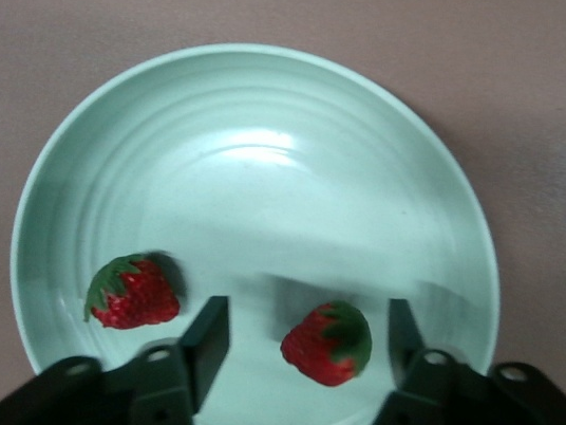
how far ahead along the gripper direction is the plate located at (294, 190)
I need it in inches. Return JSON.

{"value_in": 0.7}

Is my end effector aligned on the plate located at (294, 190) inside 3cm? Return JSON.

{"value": false}

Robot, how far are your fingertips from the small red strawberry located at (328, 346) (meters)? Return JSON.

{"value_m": 0.012}

